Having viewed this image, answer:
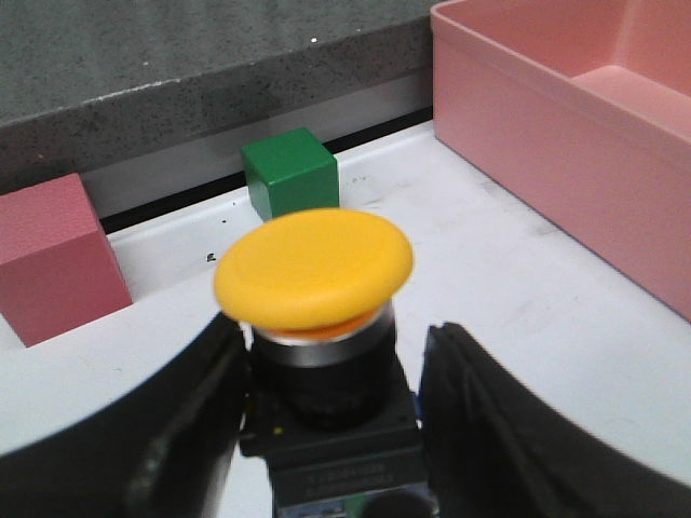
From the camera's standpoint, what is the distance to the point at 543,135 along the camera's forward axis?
32.2 cm

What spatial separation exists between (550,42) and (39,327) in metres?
0.429

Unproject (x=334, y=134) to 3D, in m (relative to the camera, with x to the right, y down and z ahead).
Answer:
(-0.009, -0.079, 0.413)

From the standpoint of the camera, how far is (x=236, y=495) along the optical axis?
0.760ft

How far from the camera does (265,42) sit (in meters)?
0.361

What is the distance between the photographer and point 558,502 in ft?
0.210

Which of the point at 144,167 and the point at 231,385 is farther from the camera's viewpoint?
the point at 144,167

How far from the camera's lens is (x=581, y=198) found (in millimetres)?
316

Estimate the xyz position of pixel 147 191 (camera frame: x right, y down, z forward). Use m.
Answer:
(-0.136, -0.030, 0.363)

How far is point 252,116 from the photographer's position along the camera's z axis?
0.364 m

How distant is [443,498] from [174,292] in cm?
25.0

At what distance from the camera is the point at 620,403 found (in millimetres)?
257

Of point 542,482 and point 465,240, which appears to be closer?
point 542,482

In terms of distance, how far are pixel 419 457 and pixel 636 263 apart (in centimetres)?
24.5

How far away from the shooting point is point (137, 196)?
363 mm

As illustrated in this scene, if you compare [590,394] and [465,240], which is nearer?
[590,394]

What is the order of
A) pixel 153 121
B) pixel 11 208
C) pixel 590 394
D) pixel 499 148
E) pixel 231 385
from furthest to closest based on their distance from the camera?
pixel 499 148 → pixel 153 121 → pixel 11 208 → pixel 590 394 → pixel 231 385

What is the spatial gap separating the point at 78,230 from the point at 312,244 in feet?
0.684

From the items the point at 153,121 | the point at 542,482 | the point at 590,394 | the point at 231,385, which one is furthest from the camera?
the point at 153,121

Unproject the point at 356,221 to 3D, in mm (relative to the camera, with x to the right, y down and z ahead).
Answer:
(2, -3, 118)

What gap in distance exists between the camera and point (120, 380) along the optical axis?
0.909ft

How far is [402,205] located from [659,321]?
0.169 metres

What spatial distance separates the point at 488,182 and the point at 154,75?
0.237m
